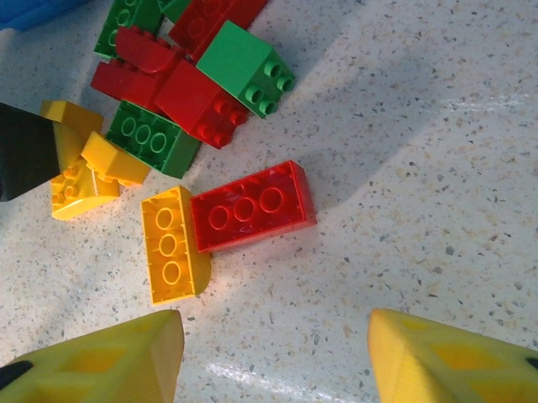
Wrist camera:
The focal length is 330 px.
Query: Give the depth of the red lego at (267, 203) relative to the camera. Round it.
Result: It's about 17 centimetres away.
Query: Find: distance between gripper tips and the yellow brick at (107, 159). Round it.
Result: roughly 17 centimetres
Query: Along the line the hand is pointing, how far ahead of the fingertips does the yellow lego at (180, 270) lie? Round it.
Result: Still 8 centimetres.
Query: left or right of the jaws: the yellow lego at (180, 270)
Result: left
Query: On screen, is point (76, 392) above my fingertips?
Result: No.
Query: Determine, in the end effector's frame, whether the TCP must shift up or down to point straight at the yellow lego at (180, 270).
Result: You'd move down.
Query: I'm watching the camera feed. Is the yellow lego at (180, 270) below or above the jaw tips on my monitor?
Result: In the shot, the yellow lego at (180, 270) is above the jaw tips.
